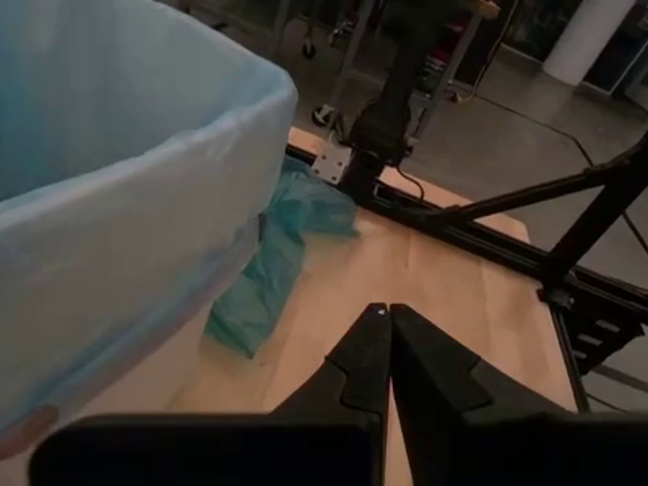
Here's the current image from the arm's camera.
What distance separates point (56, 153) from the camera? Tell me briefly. 0.31 m.
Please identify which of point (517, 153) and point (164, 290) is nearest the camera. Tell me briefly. Point (164, 290), by the look of it.
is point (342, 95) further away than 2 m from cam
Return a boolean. True
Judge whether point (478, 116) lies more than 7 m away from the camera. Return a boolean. False
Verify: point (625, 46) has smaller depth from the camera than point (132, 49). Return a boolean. False
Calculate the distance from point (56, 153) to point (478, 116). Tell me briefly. Approximately 4.15 m.
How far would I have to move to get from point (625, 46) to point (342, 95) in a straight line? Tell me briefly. Estimated: 4.07 m.
